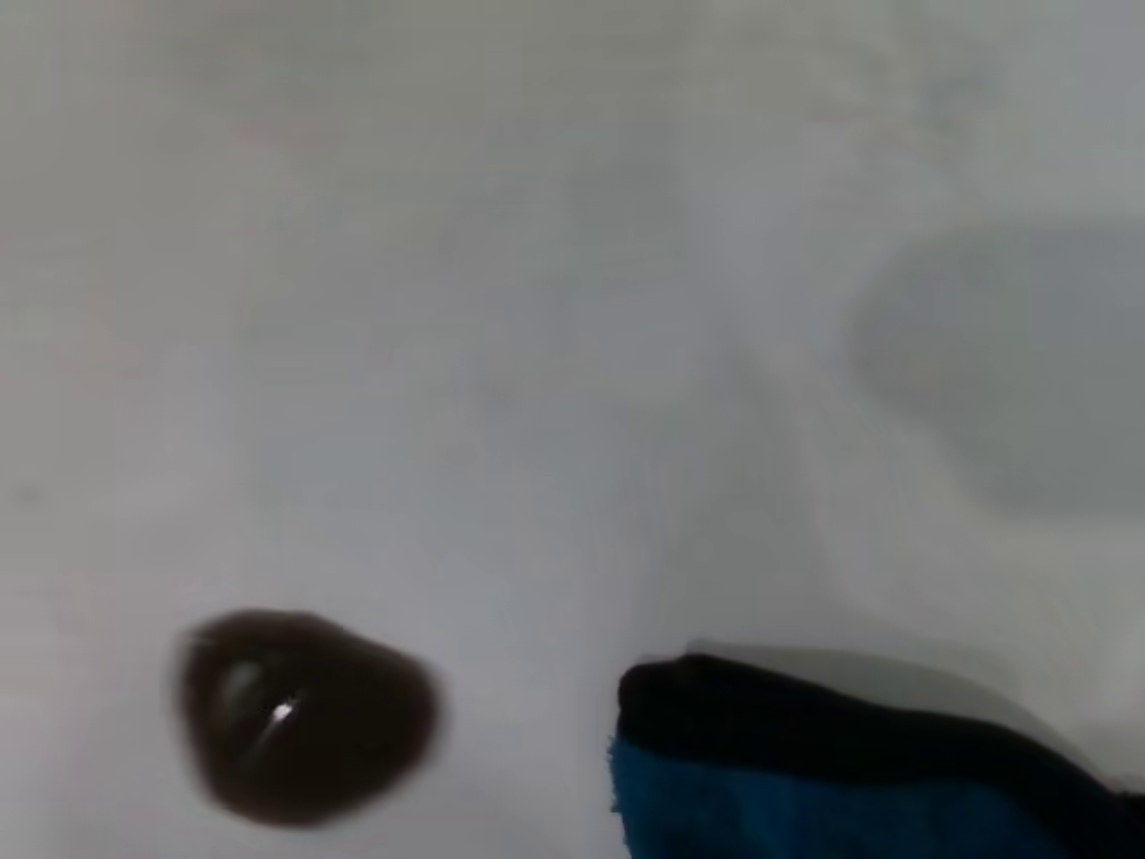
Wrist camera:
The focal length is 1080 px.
Could you tell me the width of the stain?
[A] 5 centimeters
[B] 3 centimeters
Answer: A
Tell me how far into the scene the stain sits, measured from the camera.
[A] 14 centimeters
[B] 20 centimeters
Answer: B
